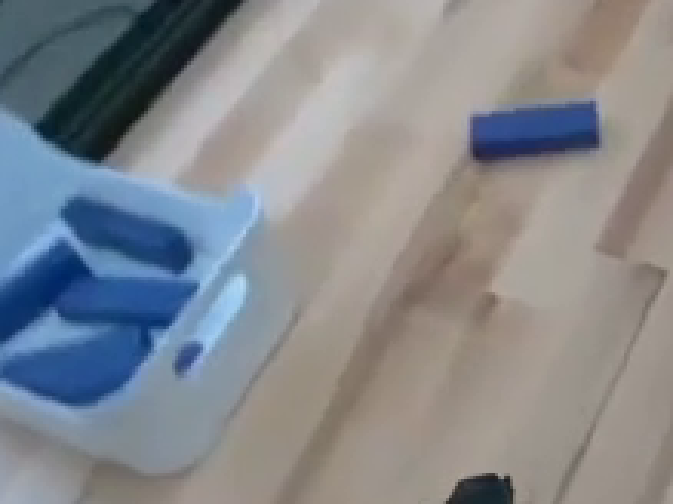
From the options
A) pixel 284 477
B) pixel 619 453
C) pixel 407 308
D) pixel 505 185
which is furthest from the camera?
pixel 505 185

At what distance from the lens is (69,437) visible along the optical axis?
1.690 feet

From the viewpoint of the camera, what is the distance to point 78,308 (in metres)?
0.580

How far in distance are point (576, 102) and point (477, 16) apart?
109mm

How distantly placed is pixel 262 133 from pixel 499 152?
0.506 feet

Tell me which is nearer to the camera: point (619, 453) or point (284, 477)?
point (619, 453)

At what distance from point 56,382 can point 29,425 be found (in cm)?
2.5

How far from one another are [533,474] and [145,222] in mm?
258

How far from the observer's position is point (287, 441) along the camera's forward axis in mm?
511

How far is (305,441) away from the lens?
50.8 cm

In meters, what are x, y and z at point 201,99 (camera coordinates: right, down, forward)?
(-0.080, -0.096, 0.691)

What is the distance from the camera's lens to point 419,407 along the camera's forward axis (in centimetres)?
50.0

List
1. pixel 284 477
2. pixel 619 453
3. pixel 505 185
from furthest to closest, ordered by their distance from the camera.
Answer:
1. pixel 505 185
2. pixel 284 477
3. pixel 619 453

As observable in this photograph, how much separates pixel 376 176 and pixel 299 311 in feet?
0.326

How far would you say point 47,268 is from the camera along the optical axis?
1.946 ft

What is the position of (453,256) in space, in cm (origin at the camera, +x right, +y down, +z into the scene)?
(6.5, 0.2, 55.3)

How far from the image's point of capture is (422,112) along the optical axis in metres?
0.630

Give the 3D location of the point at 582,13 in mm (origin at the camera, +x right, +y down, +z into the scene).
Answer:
(160, -156, 648)

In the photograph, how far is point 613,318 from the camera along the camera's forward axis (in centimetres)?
49.8

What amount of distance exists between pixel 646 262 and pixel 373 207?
0.164 metres

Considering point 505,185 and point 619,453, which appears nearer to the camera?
point 619,453

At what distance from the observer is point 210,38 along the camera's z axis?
0.728 metres
